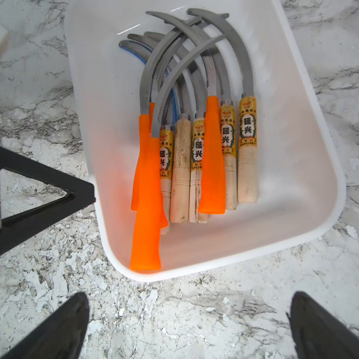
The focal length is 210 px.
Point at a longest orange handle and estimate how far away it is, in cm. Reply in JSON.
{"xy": [145, 228], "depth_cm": 23.4}
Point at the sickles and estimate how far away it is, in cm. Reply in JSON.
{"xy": [195, 152], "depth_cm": 27.0}
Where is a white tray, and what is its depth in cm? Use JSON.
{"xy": [292, 168], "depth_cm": 27.3}
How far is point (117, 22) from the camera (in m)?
0.327
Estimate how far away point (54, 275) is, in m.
0.302
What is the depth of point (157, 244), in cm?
23.2
